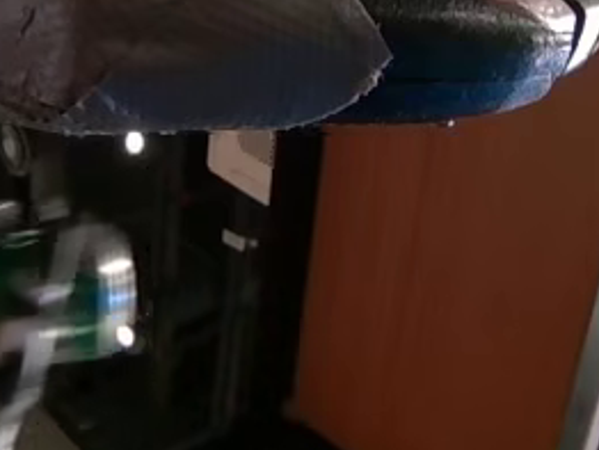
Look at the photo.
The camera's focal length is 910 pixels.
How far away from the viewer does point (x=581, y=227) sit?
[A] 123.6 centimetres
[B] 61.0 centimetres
B

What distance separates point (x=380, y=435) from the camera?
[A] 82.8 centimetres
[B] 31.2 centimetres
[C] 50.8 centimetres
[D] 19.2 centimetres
A

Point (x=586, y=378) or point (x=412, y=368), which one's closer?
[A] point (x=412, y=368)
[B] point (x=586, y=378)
B

